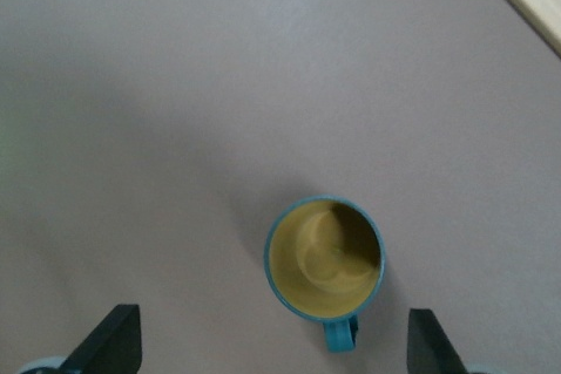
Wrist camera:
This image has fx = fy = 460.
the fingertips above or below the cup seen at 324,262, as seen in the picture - Below
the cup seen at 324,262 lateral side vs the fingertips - Right
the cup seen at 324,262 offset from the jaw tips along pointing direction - 9 inches
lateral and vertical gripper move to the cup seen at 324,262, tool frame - Right by 1 inch, then down by 2 inches
